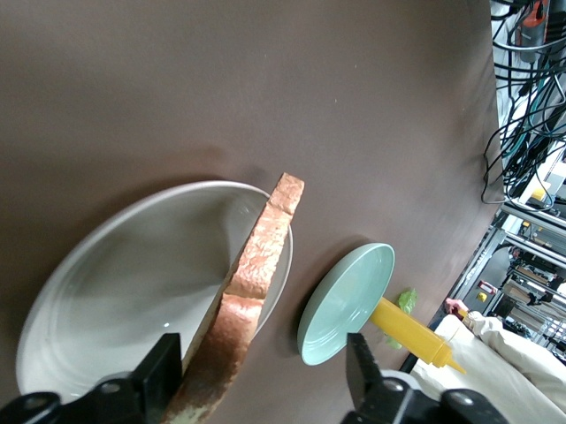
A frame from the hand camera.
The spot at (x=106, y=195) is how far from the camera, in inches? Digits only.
7.5

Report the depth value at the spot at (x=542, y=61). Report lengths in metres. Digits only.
0.600

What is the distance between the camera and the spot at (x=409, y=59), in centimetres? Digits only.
34.0

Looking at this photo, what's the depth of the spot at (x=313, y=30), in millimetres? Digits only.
238

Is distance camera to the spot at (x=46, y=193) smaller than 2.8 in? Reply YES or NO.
NO

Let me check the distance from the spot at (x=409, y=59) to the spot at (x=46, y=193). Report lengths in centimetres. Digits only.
33.0

